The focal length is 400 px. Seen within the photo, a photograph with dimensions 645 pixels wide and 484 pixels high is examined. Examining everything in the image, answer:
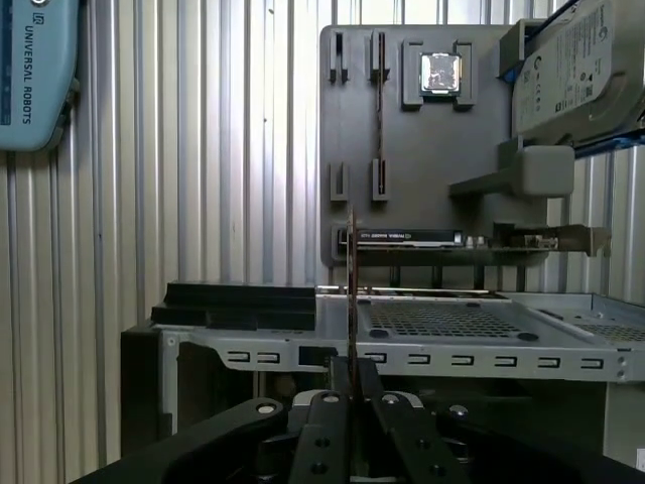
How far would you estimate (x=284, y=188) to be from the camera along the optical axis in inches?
14.30

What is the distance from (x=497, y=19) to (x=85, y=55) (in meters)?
0.375

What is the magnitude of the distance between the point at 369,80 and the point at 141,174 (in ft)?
0.732

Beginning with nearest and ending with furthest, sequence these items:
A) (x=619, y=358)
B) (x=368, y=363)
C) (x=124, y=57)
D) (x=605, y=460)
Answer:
1. (x=605, y=460)
2. (x=368, y=363)
3. (x=619, y=358)
4. (x=124, y=57)

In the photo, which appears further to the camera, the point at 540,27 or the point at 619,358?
the point at 540,27

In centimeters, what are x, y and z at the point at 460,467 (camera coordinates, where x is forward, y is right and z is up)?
(7.7, 2.7, -4.3)

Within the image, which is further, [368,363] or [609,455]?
[609,455]

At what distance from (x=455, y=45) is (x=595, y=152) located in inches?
6.07

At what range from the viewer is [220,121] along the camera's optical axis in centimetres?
36.0

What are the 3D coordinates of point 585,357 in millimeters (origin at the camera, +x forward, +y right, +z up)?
(200, 133, -56)

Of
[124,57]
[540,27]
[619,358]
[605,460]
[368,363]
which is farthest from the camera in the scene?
[124,57]

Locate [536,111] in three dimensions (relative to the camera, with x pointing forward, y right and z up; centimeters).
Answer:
(31.4, 17.0, 10.8)

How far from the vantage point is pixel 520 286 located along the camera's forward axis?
36.9 centimetres

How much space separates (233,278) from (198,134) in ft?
0.444

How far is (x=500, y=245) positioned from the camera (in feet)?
0.945

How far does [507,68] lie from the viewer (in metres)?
0.337

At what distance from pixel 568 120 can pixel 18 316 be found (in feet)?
1.624

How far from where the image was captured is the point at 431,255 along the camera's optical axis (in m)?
0.360

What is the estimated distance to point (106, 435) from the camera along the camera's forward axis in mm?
377

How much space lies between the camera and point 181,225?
0.365 meters

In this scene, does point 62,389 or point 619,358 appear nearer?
point 619,358

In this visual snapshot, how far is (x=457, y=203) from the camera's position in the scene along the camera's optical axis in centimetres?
35.9

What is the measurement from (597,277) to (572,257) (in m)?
0.030
